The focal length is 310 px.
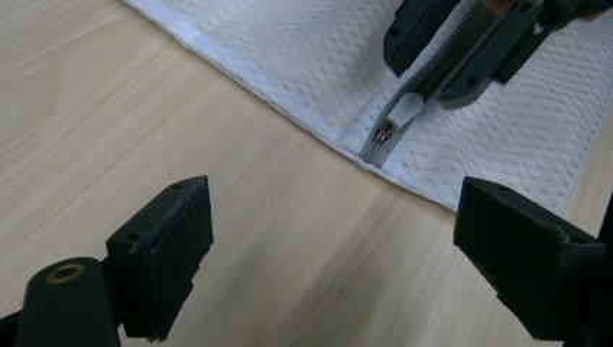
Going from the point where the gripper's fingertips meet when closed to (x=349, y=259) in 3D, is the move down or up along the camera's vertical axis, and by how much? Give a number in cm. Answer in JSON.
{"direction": "down", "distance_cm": 2.9}

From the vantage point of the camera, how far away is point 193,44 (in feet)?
0.550

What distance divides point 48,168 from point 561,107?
0.259 metres

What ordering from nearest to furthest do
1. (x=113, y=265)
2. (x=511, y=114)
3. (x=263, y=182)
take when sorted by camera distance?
(x=113, y=265) < (x=263, y=182) < (x=511, y=114)

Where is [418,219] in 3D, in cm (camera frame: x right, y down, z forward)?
(5.0, 2.0, 14.1)

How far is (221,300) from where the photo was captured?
122 millimetres

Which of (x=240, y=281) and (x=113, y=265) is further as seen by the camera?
(x=240, y=281)

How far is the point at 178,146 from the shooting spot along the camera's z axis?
146 mm

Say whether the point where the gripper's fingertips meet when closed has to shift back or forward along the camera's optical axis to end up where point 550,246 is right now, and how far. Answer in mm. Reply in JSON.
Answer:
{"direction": "back", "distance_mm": 50}

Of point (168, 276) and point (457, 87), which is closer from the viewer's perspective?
point (168, 276)

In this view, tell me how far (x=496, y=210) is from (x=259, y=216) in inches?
3.54

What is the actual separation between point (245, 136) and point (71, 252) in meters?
0.085

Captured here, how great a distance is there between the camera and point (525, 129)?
0.537 feet

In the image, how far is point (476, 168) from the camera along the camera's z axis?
0.152 metres

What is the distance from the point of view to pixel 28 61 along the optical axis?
15.8 cm

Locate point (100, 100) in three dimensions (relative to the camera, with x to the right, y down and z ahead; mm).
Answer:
(-101, -36, 153)

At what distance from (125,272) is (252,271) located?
0.069m

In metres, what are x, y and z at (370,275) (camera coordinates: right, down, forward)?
(0.027, 0.042, 0.130)

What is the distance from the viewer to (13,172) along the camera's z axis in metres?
0.135

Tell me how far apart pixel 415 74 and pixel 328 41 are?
52 millimetres

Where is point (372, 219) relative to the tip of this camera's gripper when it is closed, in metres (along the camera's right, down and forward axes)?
(0.020, 0.013, 0.026)

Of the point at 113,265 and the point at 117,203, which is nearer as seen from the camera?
the point at 113,265

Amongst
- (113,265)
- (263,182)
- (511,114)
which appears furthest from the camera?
(511,114)

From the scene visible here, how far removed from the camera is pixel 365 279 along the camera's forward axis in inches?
5.07

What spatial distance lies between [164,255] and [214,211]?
69 mm

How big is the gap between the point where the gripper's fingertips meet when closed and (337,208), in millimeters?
28

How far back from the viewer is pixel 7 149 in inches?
5.48
